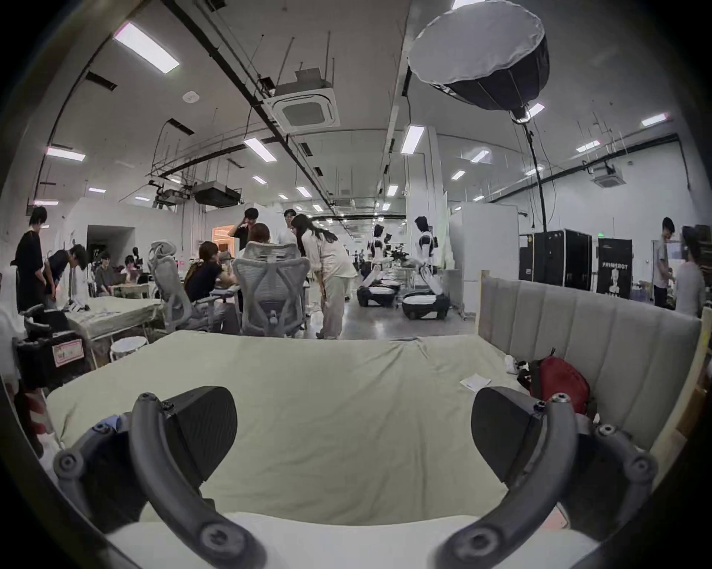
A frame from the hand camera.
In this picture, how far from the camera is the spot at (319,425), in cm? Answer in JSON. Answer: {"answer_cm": 49.5}
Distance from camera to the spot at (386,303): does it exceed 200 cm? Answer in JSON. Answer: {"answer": true}
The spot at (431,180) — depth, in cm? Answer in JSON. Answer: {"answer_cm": 541.3}
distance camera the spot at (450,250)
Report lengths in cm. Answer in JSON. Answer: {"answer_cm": 350.4}
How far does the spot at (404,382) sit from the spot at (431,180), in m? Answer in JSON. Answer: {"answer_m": 6.138}
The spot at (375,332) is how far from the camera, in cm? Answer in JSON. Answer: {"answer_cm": 257.6}
